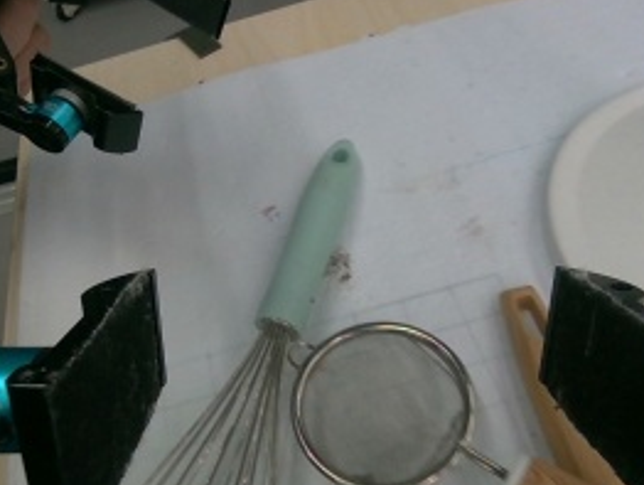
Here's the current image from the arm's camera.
Is the width of the pale green handle located at 318,225 above 1 centimetre? Yes or no?
Yes.

Can you tell me which is farther away, the wooden handle located at 578,459 or the pale green handle located at 318,225?
The pale green handle.

